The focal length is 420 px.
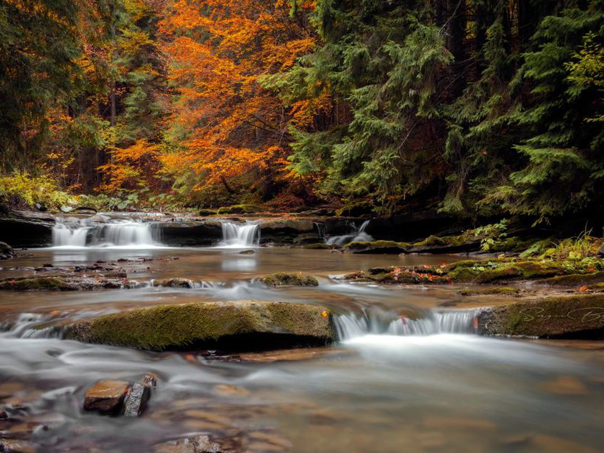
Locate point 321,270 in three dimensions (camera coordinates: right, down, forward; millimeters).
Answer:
(430, 960, 9042)

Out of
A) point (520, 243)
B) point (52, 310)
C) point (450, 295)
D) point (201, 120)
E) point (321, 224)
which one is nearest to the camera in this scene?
point (52, 310)

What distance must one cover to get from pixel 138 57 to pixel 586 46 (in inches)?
1053

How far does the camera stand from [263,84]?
14916mm

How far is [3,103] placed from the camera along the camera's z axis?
8.41 meters

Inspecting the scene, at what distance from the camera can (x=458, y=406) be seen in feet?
10.8

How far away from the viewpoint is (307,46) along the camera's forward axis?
1655 cm

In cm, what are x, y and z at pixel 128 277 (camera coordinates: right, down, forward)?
(-320, 95, 777)

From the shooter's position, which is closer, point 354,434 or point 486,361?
point 354,434

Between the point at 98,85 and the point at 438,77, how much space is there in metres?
9.66

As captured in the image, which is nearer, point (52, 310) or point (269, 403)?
point (269, 403)

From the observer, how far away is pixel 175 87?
2633 cm

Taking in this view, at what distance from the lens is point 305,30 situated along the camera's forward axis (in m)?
17.9

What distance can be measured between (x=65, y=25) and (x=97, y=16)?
129 cm

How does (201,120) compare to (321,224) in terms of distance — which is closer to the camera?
(321,224)

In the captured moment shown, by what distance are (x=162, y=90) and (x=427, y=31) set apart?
22.8 metres

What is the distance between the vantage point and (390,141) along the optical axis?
12.1m

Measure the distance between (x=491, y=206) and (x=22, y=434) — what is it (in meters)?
11.2

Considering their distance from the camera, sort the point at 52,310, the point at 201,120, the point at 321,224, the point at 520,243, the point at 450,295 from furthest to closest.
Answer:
1. the point at 201,120
2. the point at 321,224
3. the point at 520,243
4. the point at 450,295
5. the point at 52,310

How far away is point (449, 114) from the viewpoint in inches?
455

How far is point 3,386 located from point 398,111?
10.9 metres

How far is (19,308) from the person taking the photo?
5197 mm

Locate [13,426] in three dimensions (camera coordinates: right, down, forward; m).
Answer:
(-1.85, 1.28, 2.70)
